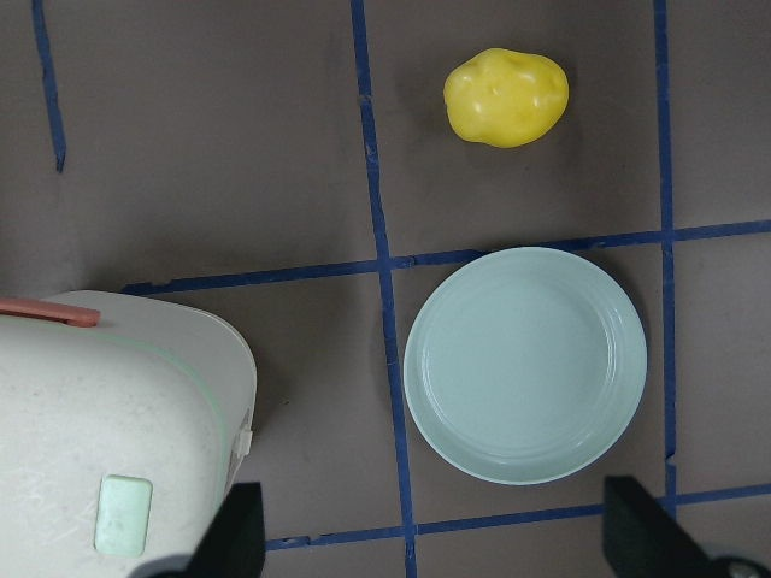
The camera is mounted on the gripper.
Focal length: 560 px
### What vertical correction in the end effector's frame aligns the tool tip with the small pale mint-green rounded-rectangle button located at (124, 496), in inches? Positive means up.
-2.4

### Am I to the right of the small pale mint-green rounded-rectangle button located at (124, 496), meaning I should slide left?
yep

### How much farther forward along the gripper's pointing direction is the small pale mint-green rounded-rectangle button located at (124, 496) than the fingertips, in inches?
4.9

